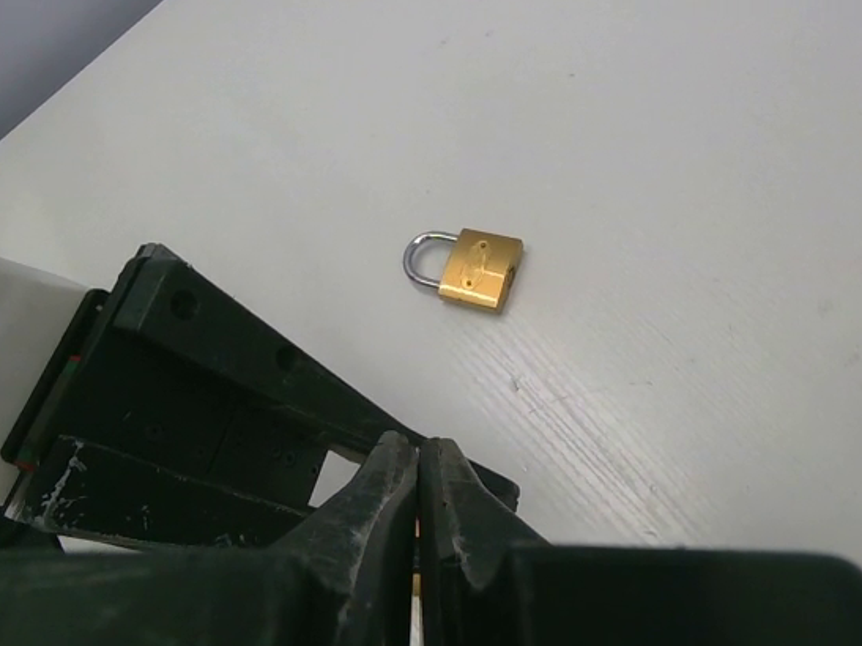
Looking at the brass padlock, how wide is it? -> 1.8 inches, roughly.
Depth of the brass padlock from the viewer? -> I'd say 14.7 inches.
